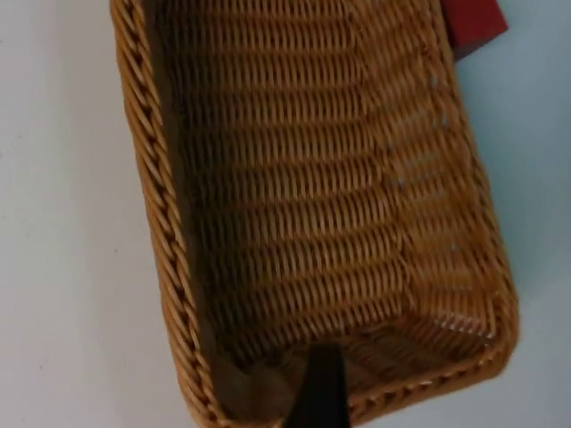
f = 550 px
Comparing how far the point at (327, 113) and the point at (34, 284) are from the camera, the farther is the point at (327, 113).
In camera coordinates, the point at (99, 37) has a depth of 33.2 cm.
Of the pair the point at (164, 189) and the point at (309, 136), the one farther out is the point at (309, 136).
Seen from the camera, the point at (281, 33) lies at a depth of 35.3 cm.
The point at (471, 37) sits 38.2 cm from the camera.
